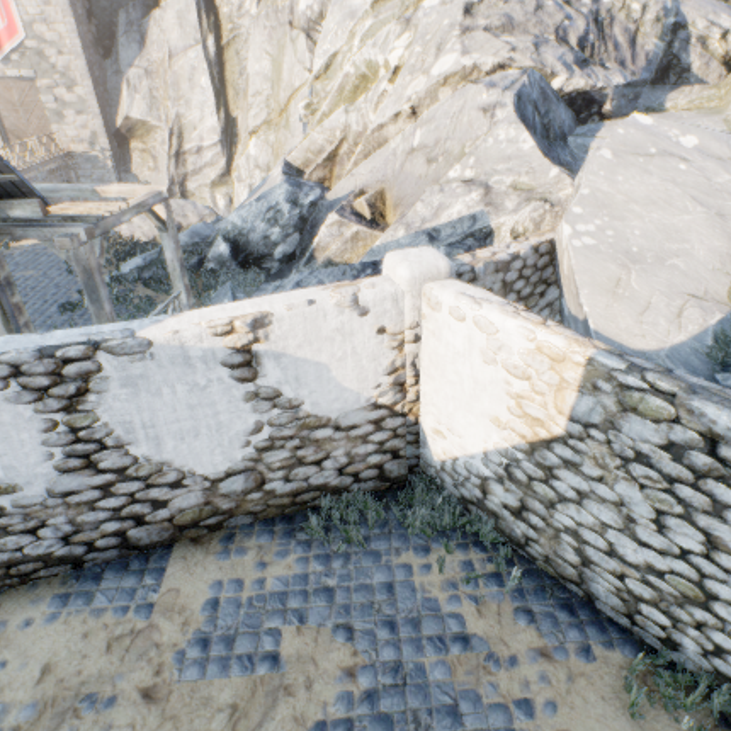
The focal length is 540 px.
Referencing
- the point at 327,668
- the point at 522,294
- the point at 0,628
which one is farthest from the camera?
the point at 522,294

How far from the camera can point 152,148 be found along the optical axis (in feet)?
113

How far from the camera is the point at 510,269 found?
7.38 meters

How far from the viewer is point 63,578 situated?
6745 millimetres

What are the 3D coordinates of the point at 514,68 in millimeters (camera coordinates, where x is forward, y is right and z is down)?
(13230, 3650, -7135)

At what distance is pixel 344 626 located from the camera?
587 cm

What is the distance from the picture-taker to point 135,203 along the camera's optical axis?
1029 centimetres

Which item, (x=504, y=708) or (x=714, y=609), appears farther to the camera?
(x=504, y=708)

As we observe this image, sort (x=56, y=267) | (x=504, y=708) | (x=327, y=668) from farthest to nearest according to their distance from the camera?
(x=56, y=267) → (x=327, y=668) → (x=504, y=708)

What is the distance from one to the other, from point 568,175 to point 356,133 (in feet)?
26.7

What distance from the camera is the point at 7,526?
20.6 feet

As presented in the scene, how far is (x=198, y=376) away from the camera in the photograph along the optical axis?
20.2ft

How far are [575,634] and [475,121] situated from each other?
9898 mm

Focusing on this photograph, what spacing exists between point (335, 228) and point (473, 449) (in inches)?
290

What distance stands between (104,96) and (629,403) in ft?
127

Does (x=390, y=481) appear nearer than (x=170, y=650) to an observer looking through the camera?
No

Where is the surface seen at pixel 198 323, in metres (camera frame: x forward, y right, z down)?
(5.93, -1.73, -0.43)

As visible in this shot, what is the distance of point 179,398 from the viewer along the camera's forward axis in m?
6.21

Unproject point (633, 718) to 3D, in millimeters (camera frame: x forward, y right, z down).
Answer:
(4764, 2523, 3313)

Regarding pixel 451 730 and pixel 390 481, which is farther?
pixel 390 481

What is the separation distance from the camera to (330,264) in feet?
41.9

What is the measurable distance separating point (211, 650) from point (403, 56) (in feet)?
49.2

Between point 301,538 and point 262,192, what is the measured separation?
36.4ft
